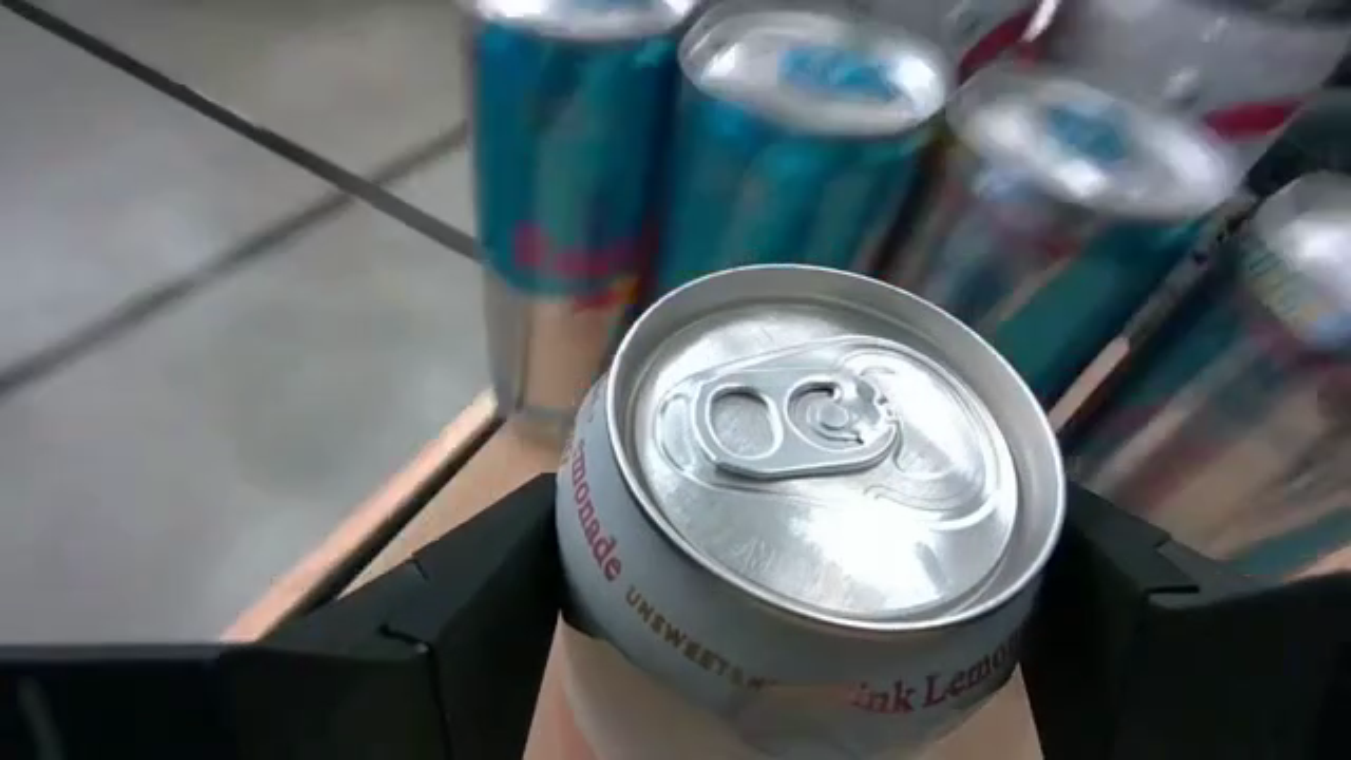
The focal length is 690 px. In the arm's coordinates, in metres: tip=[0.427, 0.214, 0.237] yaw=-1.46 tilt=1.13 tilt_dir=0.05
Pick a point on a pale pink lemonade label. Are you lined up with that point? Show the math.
Pale pink lemonade label: pixel (811, 672)
Spot straight below the gripper: (743, 504)
Error right in the picture ≈ 0.001 m
Error up in the picture ≈ -0.036 m
Picture right, in the arm's axes = (cos(yaw), sin(yaw)) = (cos(-1.46), sin(-1.46)) = (0.111, -0.994)
Picture up, in the arm's axes = (-sin(yaw), cos(yaw)) = (0.994, 0.111)
Move = error right · picture right + error up · picture up = 0.001 · (0.111, -0.994) + (-0.036) · (0.994, 0.111) = (-0.036, -0.005) m
New position = tip + move = (0.427, 0.214) + (-0.036, -0.005) = (0.391, 0.209) m
Length of the move = √((-0.036)² + (-0.005)²) = 0.036 m
Lined up (within 0.02 m)? 0.036 ≥ 0.02, so no
